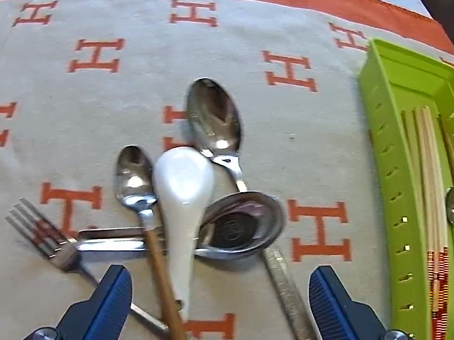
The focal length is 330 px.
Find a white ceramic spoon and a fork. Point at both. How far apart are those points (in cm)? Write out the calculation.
White ceramic spoon: at (184, 178), depth ≈ 21.5 cm
Fork: at (45, 237), depth ≈ 20.2 cm
Offset in the image plane ≈ 10.2 cm
Depth offset = 21.5 − 20.2 = 1.3 cm
Straight-line distance = √(offset in the image plane² + depth offset²) = √(10.2² + 1.3²) = 10.3 cm
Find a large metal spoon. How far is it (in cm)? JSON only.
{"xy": [213, 117], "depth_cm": 23.4}
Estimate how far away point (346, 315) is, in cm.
8.7
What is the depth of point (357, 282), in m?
0.22
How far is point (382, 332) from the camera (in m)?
0.08
